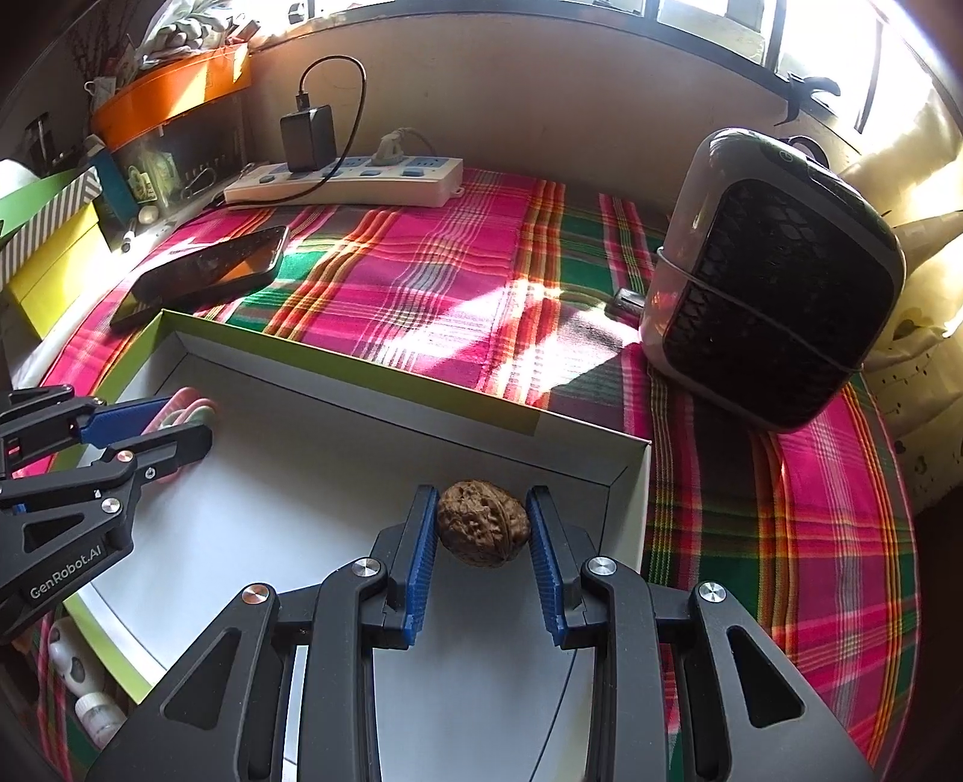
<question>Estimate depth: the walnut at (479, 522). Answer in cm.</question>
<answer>9.9 cm</answer>
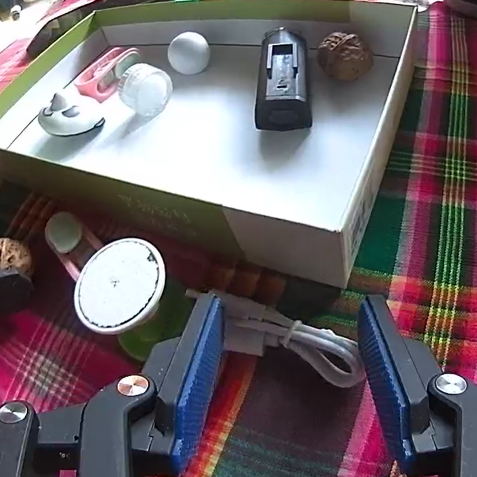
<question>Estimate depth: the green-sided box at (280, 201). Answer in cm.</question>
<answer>16.9 cm</answer>
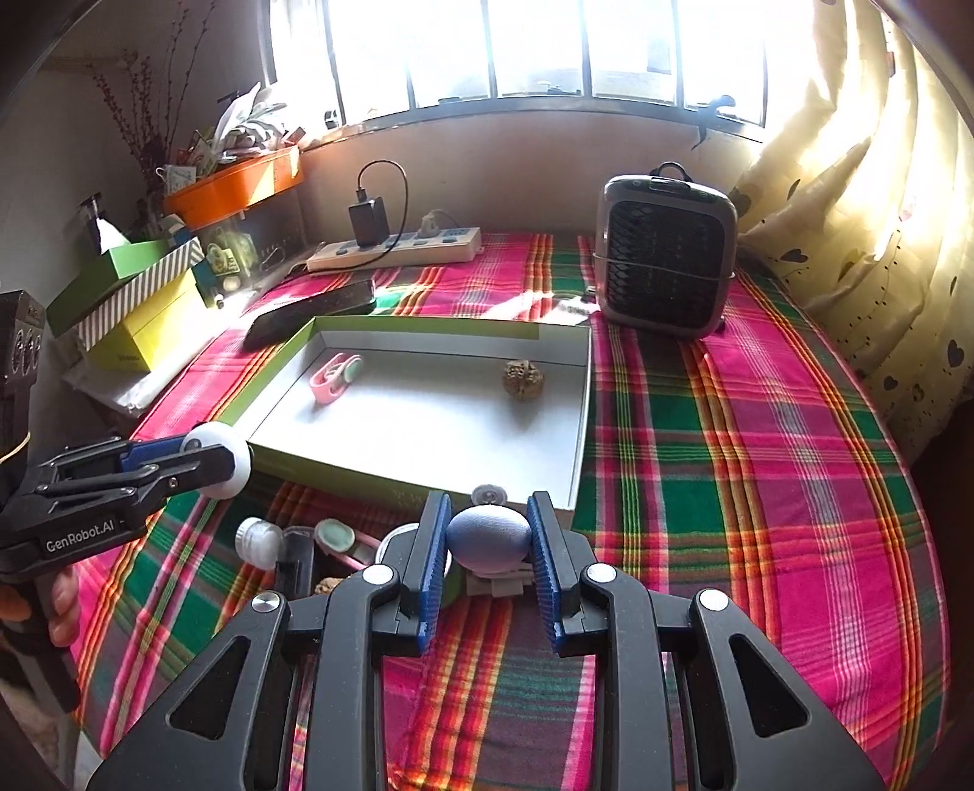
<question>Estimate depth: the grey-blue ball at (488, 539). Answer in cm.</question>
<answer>10.2 cm</answer>
